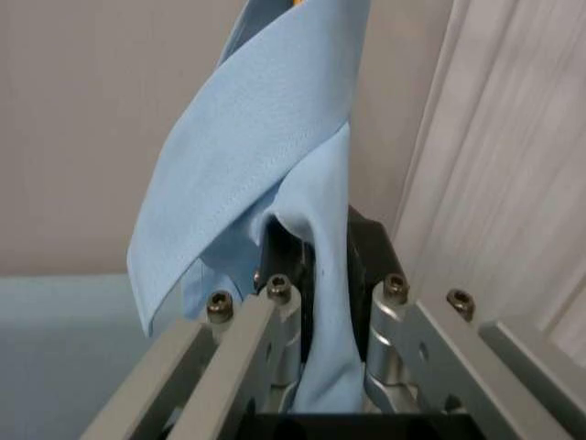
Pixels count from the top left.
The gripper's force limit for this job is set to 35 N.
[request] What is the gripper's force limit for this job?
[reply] 35 N.
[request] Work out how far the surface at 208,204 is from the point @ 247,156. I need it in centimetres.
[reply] about 2.3 cm
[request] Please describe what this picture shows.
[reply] A robotic gripper with metal linkages and dark fingertips is seen close up with a piece of light blue fabric hanging between and above its fingers, against a plain pale background.
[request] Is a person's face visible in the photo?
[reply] No, none is visible.
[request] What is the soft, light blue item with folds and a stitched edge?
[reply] A piece of fabric.
